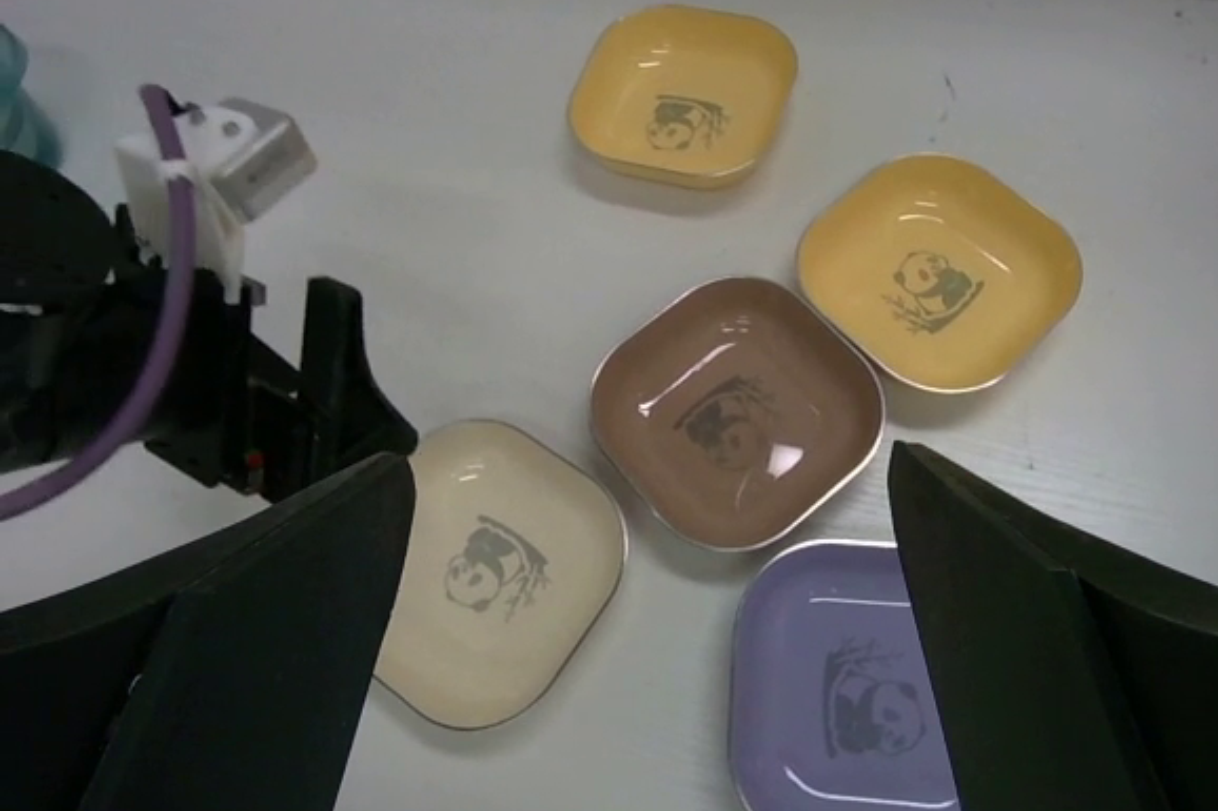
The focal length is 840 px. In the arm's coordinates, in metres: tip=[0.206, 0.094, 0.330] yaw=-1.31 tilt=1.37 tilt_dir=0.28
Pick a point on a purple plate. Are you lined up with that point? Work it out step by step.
Purple plate: at (839, 765)
Spot straight below the gripper: (728, 679)
Gap right in the picture ≈ 0.051 m
Gap up in the picture ≈ -0.037 m
Picture right, in the arm's axes = (cos(yaw), sin(yaw)) = (cos(-1.31), sin(-1.31)) = (0.258, -0.966)
Picture up, in the arm's axes = (-sin(yaw), cos(yaw)) = (0.966, 0.258)
Move = gap right × picture right + gap up × picture up = 0.051 × (0.258, -0.966) + (-0.037) × (0.966, 0.258) = (-0.023, -0.059) m
Target = tip + move = (0.206, 0.094) + (-0.023, -0.059) = (0.183, 0.035) m
Length of the move = √((-0.023)² + (-0.059)²) = 0.063 m
Lined up (within 0.02 m)? 0.063 ≥ 0.02, so no
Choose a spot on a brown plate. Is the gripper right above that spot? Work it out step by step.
Brown plate: at (738, 411)
Spot straight below the gripper: (728, 679)
Gap right in the picture ≈ 0.010 m
Gap up in the picture ≈ 0.149 m
Picture right, in the arm's axes = (cos(yaw), sin(yaw)) = (cos(-1.31), sin(-1.31)) = (0.258, -0.966)
Picture up, in the arm's axes = (-sin(yaw), cos(yaw)) = (0.966, 0.258)
Move = gap right × picture right + gap up × picture up = 0.010 × (0.258, -0.966) + 0.149 × (0.966, 0.258) = (0.147, 0.029) m
Target = tip + move = (0.206, 0.094) + (0.147, 0.029) = (0.353, 0.123) m
Length of the move = √(0.147² + 0.029²) = 0.150 m
Lined up (within 0.02 m)? 0.150 ≥ 0.02, so no
